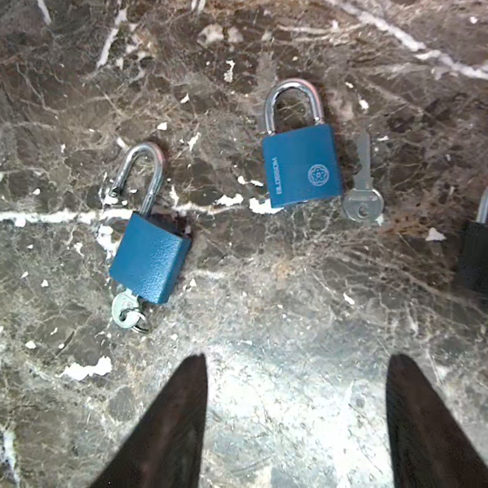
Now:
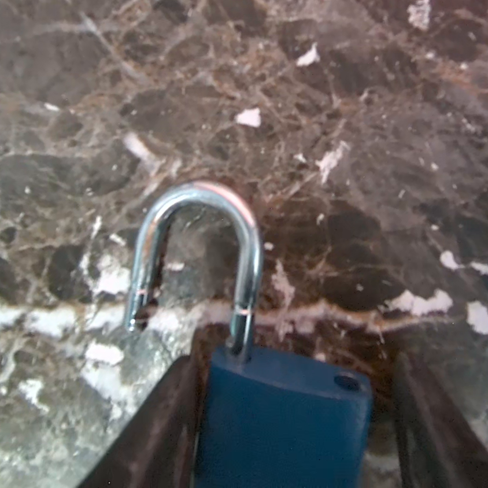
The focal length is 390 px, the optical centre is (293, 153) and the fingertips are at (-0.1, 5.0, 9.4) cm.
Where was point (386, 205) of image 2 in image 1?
[215, 158]
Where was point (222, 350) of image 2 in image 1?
[139, 212]
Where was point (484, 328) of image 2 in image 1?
[256, 210]
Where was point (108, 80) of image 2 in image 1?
[111, 117]
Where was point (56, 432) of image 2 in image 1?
[86, 265]
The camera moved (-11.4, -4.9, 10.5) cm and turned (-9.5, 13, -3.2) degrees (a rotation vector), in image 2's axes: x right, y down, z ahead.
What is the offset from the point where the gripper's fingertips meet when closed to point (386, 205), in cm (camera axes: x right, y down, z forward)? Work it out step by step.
Match in image 1: (215, 158)
Lens distortion: small
With the camera's turn undone = (215, 158) rotated by (9.5, -13, 3.2) degrees = (117, 83)
Disparity in x = 117 - 386 = -269 px
Pixels from centre = 117 - 293 = -176 px
Depth = (focal length · move right - pixels from centre · move ahead) / disparity = (390 · (-11.4) - (-176) · 10.5) / (-269) = (-4446 - (-1848)) / (-269) = -2598 / (-269) = 9.7 cm
Right of the camera = (x - centre x) · depth / focal length = (386 - 293) · 9.7 / 390 = 2.3 cm
Down from the camera = (y - centre y) · depth / focal length = (205 - 153) · 9.7 / 390 = 1.3 cm
Offset = (right, down, depth) - fingertips = (2.3, 1.3, 9.7) - (-0.1, 5.0, 9.4) = (2.4, -3.7, 0.3) cm
Is that point where the fingertips would close? no
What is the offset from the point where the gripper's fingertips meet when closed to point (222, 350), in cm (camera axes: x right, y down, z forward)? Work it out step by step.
Match in image 1: (139, 212)
Lens distortion: small
With the camera's turn undone = (139, 212) rotated by (9.5, -13, 3.2) degrees = (25, 138)
Disparity in y = 138 - 350 = -212 px
Pixels from centre = 138 - 153 = -15 px
Depth = (focal length · move down - pixels from centre · move ahead) / disparity = (390 · (-4.9) - (-15) · 10.5) / (-212) = (-1911 - (-157.5)) / (-212) = -1753.5 / (-212) = 8.3 cm
Right of the camera ≈ -1.5 cm
Down from the camera ≈ 3.9 cm
Offset = (right, down, depth) - fingertips = (-1.5, 3.9, 8.3) - (-0.1, 5.0, 9.4) = (-1.4, -1.1, -1.1) cm
Is that point where the fingertips would close? maybe
